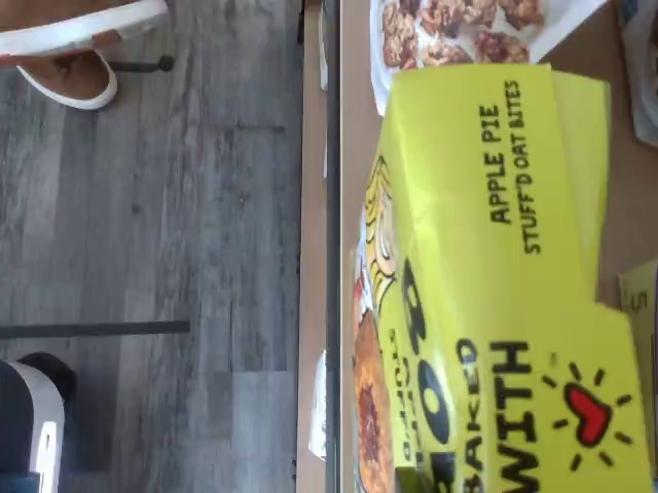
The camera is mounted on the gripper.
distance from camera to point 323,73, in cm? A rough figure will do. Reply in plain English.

In this image, the depth of point 323,73 is roughly 100cm.

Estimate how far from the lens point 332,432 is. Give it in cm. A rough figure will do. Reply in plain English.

Looking through the camera, point 332,432 is about 28cm away.

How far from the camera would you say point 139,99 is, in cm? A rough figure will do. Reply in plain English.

From where the picture was taken, point 139,99 is about 108cm away.

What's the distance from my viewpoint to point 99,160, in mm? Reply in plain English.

The camera sees point 99,160 at a depth of 1041mm.

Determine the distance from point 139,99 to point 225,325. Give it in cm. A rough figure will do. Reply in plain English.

The straight-line distance between point 139,99 and point 225,325 is 43cm.

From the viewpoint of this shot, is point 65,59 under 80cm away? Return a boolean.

False

